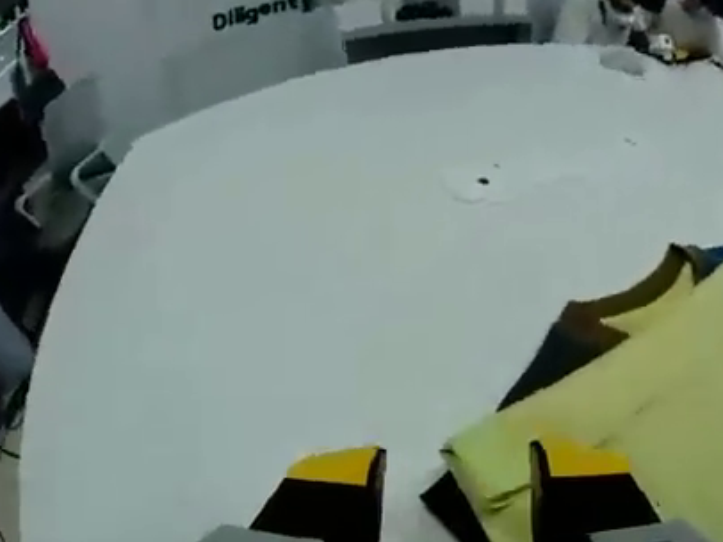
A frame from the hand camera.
Is point column 647, row 410 nearer to the point the photo was taken from than point column 241, row 498? Answer: yep
Where along the depth axis is point column 360, row 359, counting from the camera in mm? Number only. Answer: 213
Need the farther of point column 426, row 262 and point column 342, row 189 from the camera. Answer: point column 342, row 189
How far is point column 647, row 410 located from point column 426, row 262 in mm? Number only. Answer: 171
How far is it from point column 353, row 147 over to point column 342, row 189 in mm? Number only. Answer: 94
How far into the scene is point column 353, row 147, counting from the camera in mm? Number only. Answer: 418
Find the distance between point column 460, row 450 and the camera. Use mm. Number only. Answer: 140
